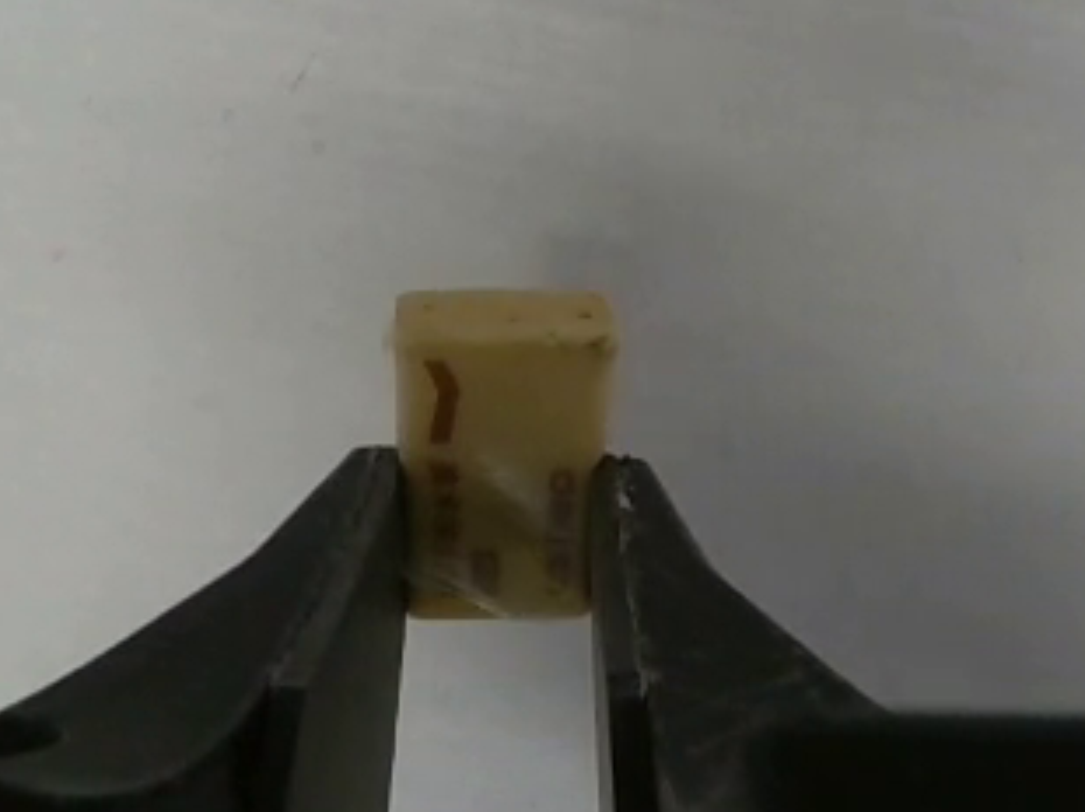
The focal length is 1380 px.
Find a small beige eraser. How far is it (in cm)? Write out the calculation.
Pixel: (502, 369)
Opposite edges: (504, 292), (504, 614)
Size in the image = 614 - 292 = 322 px
Physical size ≈ 3.5 cm
Distance = focal length · physical size / size in the image = 1380 · 3.5 / 322 = 15.0 cm
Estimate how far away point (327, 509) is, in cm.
12.3
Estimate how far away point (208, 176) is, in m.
0.189
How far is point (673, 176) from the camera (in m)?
0.177
